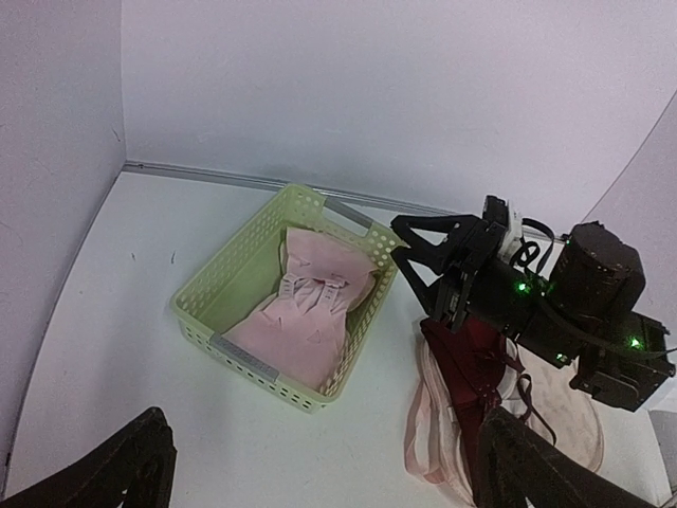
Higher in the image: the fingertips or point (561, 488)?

The fingertips are higher in the image.

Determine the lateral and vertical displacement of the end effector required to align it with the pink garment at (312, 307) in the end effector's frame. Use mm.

Move 21 mm left and 177 mm down.

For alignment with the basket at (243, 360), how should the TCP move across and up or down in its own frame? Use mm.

The gripper should go 86 mm left and 164 mm down.

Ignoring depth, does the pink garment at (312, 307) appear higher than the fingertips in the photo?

Yes.

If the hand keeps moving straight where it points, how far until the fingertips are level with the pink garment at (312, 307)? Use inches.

12.6 in.

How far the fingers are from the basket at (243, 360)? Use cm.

I'd put it at 27.6 cm.

